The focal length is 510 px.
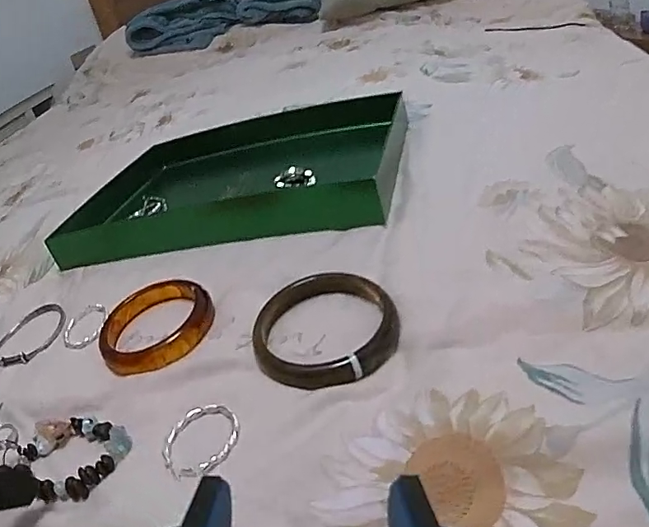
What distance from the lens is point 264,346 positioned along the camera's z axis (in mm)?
249

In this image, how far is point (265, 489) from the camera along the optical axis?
18.2 centimetres

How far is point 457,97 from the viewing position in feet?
1.80

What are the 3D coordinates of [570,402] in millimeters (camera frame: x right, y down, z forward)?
(98, 51, 178)

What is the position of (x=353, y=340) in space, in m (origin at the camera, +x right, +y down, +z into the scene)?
(0.014, 0.037, 0.243)

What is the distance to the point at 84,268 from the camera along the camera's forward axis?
15.92 inches

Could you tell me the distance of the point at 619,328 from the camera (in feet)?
0.67

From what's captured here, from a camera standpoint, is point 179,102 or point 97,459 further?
point 179,102

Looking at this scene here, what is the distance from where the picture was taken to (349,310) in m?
0.27

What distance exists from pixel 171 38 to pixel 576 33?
122.5 centimetres

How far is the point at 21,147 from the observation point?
1.26 m

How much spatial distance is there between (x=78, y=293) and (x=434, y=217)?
0.903 feet

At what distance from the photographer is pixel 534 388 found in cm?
18.9

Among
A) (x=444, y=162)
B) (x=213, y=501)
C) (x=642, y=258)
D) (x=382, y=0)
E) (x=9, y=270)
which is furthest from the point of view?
(x=382, y=0)

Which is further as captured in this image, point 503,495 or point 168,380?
point 168,380

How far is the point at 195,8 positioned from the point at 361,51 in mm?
862

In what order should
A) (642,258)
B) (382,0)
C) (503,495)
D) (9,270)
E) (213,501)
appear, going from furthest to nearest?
(382,0), (9,270), (642,258), (503,495), (213,501)

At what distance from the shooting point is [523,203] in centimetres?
30.8

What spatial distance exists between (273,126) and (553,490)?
18.45 inches

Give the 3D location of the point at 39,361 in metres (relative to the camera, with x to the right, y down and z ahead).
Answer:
(-0.198, 0.061, 0.306)

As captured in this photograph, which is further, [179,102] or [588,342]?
[179,102]

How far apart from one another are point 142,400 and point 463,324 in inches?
6.58

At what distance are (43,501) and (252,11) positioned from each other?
60.52 inches
